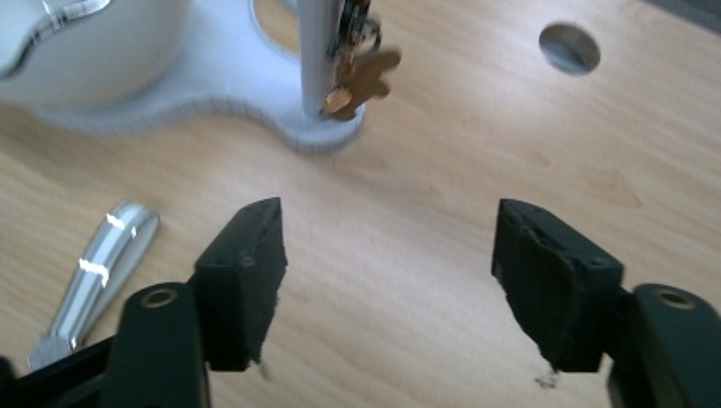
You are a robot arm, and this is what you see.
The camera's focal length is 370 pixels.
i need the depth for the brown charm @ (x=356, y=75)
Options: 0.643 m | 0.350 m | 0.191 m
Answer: 0.191 m
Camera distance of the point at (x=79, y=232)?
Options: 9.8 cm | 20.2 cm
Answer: 20.2 cm
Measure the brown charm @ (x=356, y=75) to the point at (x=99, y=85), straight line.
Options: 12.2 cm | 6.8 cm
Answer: 12.2 cm
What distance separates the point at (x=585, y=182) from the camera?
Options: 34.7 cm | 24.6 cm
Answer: 24.6 cm
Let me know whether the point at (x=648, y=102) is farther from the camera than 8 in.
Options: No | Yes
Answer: Yes
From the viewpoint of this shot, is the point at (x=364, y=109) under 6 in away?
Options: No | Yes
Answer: No
